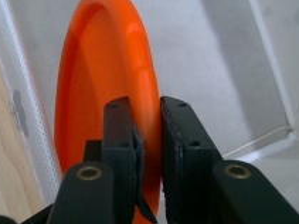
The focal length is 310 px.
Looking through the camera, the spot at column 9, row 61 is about 0.10 m away.
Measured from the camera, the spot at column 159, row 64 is 0.32 m away.
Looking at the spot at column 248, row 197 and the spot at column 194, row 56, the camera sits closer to the spot at column 248, row 197.
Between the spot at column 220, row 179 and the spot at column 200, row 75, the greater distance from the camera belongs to the spot at column 200, row 75.
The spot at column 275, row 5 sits 0.34 m from the camera.
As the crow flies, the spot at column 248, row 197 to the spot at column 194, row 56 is 0.28 m.
